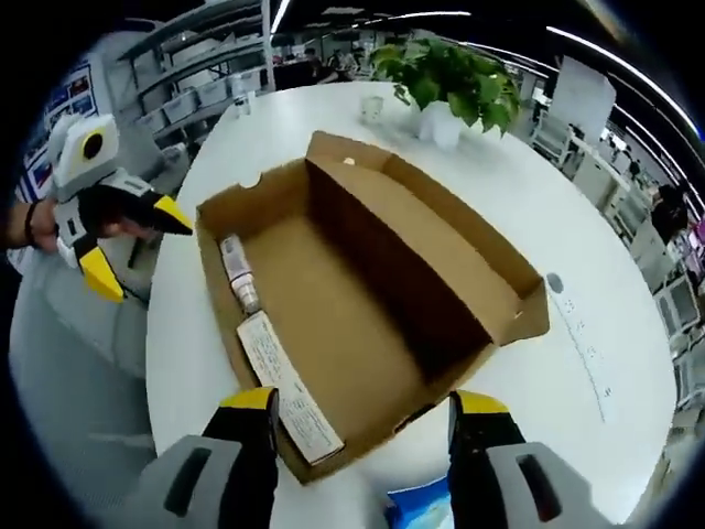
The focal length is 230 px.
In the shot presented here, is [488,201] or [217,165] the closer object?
[488,201]

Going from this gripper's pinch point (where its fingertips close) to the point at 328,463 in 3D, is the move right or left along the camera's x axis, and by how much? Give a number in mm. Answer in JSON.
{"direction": "left", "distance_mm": 32}

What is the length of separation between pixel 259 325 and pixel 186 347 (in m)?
0.138

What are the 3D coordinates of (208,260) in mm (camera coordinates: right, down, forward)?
(-148, -21, 187)

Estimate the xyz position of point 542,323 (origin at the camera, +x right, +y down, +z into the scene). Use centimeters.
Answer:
(12.6, 2.9, 12.7)

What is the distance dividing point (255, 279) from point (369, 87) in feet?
4.349

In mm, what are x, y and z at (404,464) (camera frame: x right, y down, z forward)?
(38, 166, 163)

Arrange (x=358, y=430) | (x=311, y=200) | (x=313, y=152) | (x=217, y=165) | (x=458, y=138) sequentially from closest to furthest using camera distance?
(x=358, y=430) < (x=313, y=152) < (x=311, y=200) < (x=217, y=165) < (x=458, y=138)

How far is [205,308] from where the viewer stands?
236mm

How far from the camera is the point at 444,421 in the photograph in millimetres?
185

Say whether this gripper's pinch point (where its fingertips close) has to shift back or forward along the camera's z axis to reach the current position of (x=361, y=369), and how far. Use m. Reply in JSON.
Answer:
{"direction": "forward", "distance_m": 0.082}

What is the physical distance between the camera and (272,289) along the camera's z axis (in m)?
0.253

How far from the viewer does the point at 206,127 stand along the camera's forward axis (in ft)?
5.658

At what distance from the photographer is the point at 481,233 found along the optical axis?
0.276 meters

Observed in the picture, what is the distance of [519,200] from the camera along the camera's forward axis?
15.64 inches

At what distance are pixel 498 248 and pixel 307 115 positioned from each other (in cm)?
72.7

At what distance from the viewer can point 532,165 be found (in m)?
0.536

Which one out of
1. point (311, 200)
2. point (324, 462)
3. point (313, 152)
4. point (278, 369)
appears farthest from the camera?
point (311, 200)

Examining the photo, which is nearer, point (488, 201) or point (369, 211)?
point (369, 211)

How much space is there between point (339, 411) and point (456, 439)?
14.3 cm

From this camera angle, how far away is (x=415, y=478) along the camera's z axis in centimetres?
15.4

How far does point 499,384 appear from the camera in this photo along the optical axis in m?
0.204

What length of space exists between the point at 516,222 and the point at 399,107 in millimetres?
690

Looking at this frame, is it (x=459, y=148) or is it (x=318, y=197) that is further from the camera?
(x=459, y=148)

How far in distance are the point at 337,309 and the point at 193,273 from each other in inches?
8.40

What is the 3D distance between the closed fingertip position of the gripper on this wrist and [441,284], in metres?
0.083

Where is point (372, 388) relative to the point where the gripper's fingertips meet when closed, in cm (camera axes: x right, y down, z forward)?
(-0.2, 4.3, 7.2)
